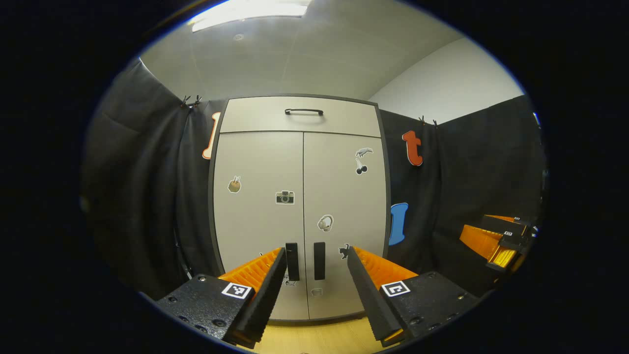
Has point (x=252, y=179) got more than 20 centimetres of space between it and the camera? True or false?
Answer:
true
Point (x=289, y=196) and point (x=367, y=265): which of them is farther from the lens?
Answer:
point (x=289, y=196)
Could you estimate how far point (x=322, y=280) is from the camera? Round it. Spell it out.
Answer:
thirty-seven centimetres
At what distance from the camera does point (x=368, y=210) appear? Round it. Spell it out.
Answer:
forty-one centimetres
